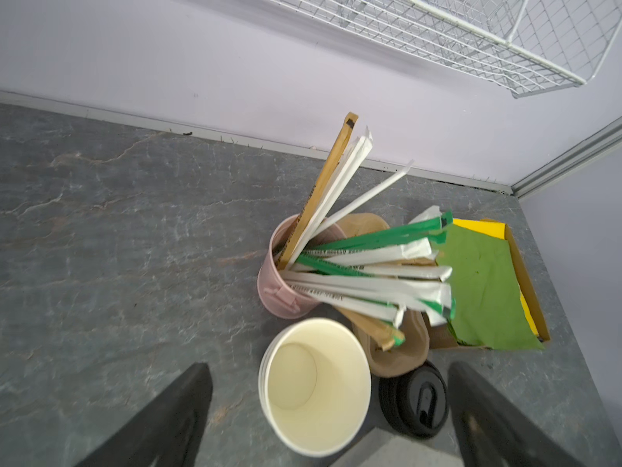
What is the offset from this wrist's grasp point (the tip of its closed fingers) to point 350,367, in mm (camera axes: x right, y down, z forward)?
(32, 63, 142)

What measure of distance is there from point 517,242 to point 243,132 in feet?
2.07

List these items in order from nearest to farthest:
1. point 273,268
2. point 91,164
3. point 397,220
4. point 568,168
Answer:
point 273,268 → point 91,164 → point 397,220 → point 568,168

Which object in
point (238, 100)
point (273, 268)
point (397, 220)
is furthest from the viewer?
point (397, 220)

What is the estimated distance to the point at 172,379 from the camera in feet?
0.98

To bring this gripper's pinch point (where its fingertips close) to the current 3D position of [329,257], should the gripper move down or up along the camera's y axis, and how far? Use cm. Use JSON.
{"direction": "up", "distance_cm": 2.6}

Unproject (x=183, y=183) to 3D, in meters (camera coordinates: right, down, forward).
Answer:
(-0.185, -0.069, 0.393)

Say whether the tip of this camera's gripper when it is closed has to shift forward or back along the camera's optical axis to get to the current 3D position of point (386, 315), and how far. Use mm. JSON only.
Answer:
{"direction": "forward", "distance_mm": 93}

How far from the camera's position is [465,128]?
499 millimetres

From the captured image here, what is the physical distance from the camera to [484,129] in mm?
502

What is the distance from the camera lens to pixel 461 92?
42.6 cm

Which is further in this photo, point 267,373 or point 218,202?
point 218,202

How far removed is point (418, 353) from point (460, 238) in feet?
0.72

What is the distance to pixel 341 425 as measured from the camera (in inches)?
8.34

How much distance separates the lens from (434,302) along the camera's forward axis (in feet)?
0.59

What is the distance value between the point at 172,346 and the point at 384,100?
1.482 ft

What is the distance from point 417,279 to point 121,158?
1.353 feet

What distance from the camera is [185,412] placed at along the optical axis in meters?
0.08

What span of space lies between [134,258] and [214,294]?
0.342ft

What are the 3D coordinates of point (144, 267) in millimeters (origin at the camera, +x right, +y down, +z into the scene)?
(-205, 39, 335)

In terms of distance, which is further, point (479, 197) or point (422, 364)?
point (479, 197)

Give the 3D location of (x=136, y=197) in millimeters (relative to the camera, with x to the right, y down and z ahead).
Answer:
(-234, -46, 366)

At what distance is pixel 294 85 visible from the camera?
401 millimetres

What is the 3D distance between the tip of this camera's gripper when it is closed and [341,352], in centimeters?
16.3

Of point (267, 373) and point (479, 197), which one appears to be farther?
point (479, 197)

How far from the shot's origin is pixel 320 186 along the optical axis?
0.27 metres

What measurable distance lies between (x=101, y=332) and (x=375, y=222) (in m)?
0.37
